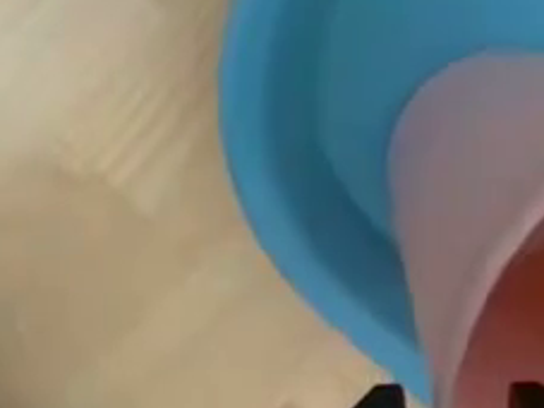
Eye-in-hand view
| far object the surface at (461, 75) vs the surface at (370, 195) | The surface at (370, 195) |
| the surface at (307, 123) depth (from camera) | 0.208 meters |
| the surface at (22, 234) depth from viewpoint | 0.221 meters |
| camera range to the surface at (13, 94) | 0.208 meters |
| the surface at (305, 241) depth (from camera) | 0.217 meters |
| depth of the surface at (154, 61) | 0.206 meters |
